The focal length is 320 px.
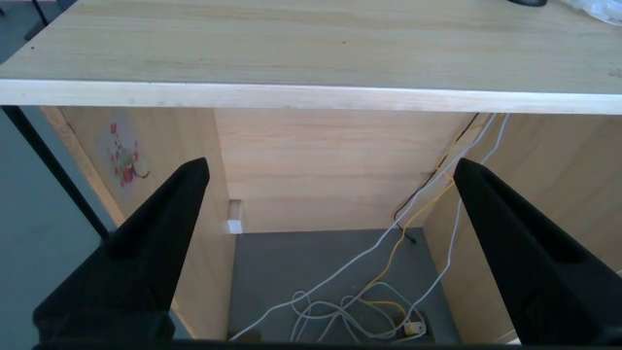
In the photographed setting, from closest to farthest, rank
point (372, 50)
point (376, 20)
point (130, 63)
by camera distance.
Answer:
point (130, 63) → point (372, 50) → point (376, 20)

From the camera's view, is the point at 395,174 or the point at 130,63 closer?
the point at 130,63

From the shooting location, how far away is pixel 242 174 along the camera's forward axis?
954 millimetres

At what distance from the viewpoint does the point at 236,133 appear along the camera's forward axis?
83.7cm

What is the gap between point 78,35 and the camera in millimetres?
250

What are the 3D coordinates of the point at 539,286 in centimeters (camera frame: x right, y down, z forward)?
(6.4, 2.8, 8.7)

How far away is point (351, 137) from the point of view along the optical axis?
0.885 meters

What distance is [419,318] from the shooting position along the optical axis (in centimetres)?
105.3

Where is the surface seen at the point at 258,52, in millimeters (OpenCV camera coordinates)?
(-38, -100, 246)

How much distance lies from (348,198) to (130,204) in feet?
2.662

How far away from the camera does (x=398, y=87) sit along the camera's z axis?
0.229 metres

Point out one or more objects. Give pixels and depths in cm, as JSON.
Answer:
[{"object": "counter", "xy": [293, 49], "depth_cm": 25.4}]

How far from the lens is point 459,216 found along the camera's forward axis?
3.336 feet

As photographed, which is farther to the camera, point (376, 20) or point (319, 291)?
point (319, 291)

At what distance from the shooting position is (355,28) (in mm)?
285

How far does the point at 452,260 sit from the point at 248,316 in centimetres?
69.2

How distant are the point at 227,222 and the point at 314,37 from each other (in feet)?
2.658

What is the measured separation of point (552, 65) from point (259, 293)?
0.981m
